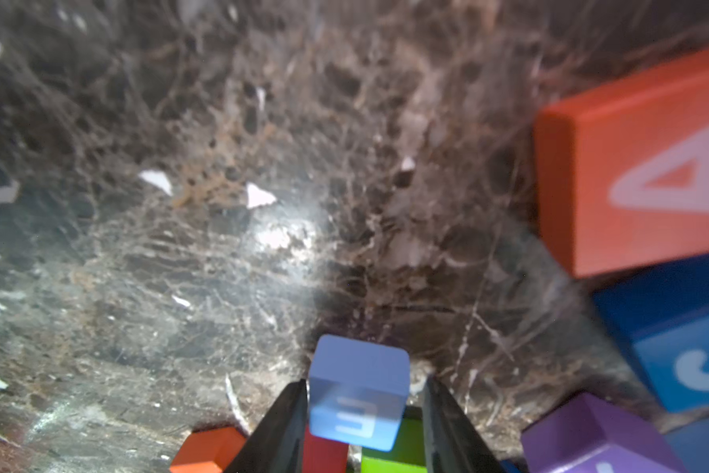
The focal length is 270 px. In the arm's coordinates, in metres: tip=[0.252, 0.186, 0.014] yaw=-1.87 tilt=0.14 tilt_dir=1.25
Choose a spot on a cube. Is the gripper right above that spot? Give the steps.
Cube: at (652, 177)
Spot straight below the gripper: (364, 396)
Gap right in the picture: about 0.049 m
Gap up in the picture: about 0.077 m
Picture right, in the arm's axes = (cos(yaw), sin(yaw)) = (cos(-1.87), sin(-1.87)) = (-0.295, -0.956)
Picture up, in the arm's axes = (-sin(yaw), cos(yaw)) = (0.956, -0.295)
Move = gap right * picture right + gap up * picture up = 0.049 * (-0.295, -0.956) + 0.077 * (0.956, -0.295) = (0.059, -0.070) m
Target = tip + move = (0.252, 0.186) + (0.059, -0.070) = (0.311, 0.116) m
Distance to move = sqrt(0.059^2 + (-0.070)^2) = 0.092 m
Lined up (within 0.02 m)? 0.092 >= 0.02, so no
